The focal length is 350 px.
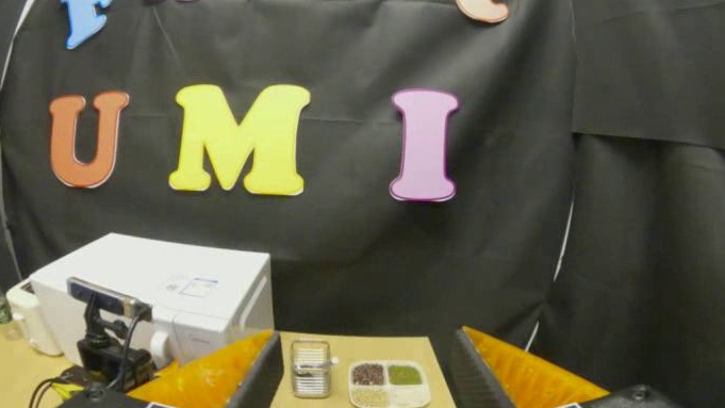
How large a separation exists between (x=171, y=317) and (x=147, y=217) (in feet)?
1.69

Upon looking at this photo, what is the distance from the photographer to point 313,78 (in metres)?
0.79

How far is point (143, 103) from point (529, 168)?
1.05 metres

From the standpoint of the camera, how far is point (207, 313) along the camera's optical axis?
42.3cm

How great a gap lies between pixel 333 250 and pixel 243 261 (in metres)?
0.27

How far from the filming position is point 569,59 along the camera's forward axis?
76.7 cm

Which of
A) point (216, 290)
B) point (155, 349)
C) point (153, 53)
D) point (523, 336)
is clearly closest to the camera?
point (155, 349)

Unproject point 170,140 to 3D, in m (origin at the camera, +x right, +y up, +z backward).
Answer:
(-0.502, 0.190, -0.775)

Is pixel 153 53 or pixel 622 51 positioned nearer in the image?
pixel 622 51

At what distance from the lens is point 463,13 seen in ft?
2.50

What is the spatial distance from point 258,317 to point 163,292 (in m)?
0.18

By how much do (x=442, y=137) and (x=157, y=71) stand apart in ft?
2.59

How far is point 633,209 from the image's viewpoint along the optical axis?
1.983ft

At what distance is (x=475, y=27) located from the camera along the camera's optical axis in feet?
2.53

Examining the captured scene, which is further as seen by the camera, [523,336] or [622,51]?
[523,336]

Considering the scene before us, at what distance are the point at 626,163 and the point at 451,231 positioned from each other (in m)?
0.50

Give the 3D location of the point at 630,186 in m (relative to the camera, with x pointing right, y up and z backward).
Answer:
(0.632, 0.046, -0.614)

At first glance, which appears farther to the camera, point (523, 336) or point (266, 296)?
point (523, 336)

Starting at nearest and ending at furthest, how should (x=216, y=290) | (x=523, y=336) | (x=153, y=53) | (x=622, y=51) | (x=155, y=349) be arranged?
(x=155, y=349)
(x=216, y=290)
(x=622, y=51)
(x=153, y=53)
(x=523, y=336)

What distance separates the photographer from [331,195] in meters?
0.83

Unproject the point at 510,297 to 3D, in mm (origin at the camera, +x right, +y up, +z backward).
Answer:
(427, -306, -881)

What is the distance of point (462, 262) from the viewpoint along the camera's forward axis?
33.92 inches

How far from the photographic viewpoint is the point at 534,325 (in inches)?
35.52
